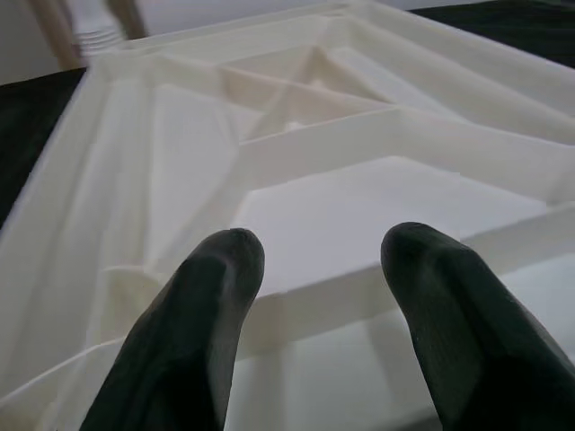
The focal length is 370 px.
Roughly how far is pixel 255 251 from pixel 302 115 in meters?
0.162

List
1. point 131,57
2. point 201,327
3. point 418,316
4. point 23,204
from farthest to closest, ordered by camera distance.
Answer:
point 131,57 → point 23,204 → point 418,316 → point 201,327

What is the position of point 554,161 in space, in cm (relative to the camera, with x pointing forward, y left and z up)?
(16.4, -12.0, 2.3)

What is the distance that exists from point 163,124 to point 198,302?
222 mm

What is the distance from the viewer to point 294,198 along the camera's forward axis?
184 mm

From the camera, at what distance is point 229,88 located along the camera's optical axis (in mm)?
284

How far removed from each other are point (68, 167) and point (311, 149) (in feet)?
0.439

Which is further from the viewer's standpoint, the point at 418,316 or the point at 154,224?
the point at 154,224

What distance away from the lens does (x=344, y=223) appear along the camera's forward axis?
6.59 inches

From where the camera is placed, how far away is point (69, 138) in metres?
0.223

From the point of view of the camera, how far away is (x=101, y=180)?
20.2cm

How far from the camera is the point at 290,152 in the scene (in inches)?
7.65

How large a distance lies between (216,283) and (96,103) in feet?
0.876

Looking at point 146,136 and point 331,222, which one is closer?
point 331,222

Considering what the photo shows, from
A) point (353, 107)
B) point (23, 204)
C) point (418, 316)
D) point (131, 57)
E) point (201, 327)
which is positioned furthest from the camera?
point (131, 57)

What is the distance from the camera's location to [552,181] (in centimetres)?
16.3

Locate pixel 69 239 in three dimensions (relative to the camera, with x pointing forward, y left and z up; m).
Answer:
(0.162, 0.097, -0.012)

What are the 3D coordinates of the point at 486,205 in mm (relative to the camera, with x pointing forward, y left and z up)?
(166, -90, 3)

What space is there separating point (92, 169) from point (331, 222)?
0.462 feet

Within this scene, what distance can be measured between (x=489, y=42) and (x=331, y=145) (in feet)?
0.502

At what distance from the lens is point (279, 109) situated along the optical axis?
0.249m

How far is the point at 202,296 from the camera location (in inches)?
2.59

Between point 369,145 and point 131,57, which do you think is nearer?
point 369,145
